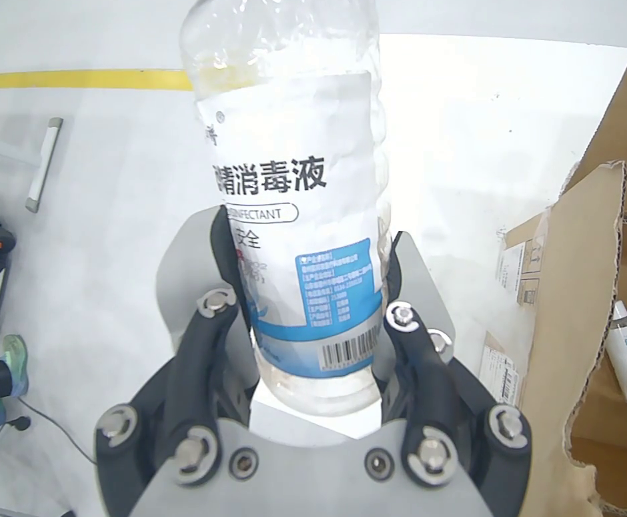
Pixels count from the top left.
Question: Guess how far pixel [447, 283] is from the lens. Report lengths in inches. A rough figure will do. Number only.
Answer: 17

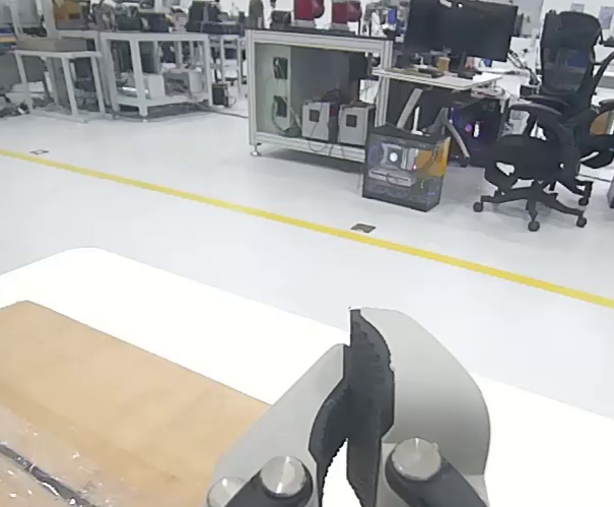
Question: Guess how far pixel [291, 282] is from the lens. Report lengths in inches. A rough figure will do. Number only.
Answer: 86

